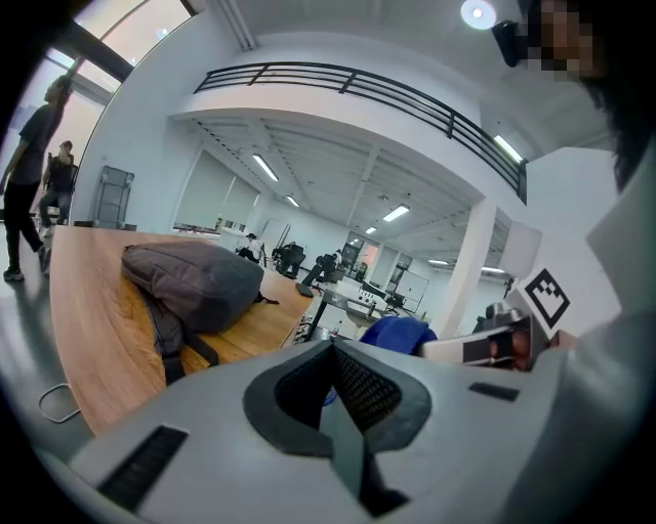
Estimate the distance between the camera and the point at column 364, row 260. -> 5.14 metres
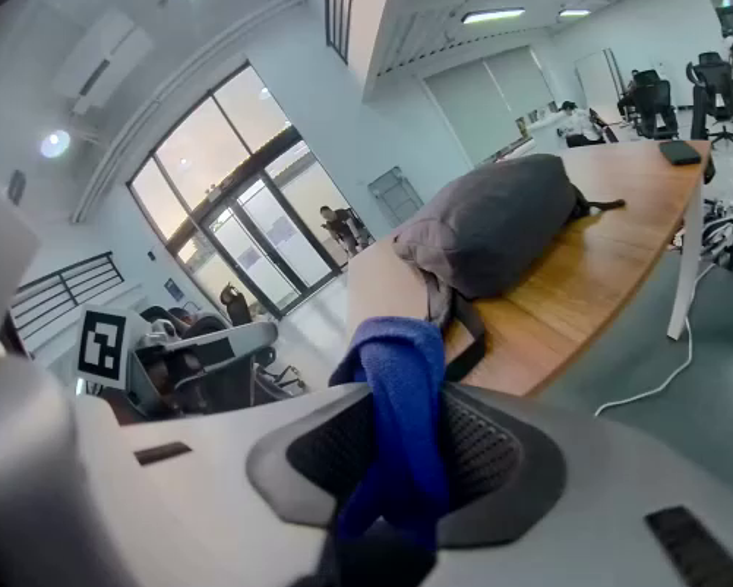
Estimate the distance between the camera and the point at column 542, row 97. -> 2.94 metres
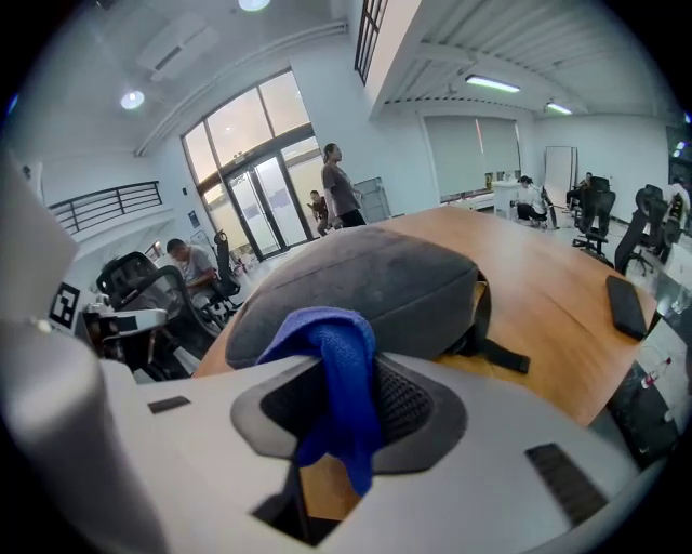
Estimate the distance between the camera and the point at column 440, row 181. -> 3.33 metres
